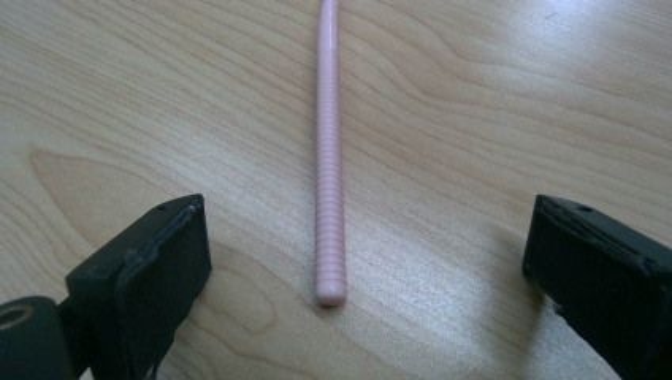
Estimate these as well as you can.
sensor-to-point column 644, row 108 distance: 13 centimetres
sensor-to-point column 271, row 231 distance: 10 centimetres
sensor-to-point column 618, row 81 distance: 13 centimetres
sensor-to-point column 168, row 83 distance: 13 centimetres
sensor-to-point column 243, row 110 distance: 13 centimetres
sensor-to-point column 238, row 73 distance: 13 centimetres
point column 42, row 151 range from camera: 12 centimetres
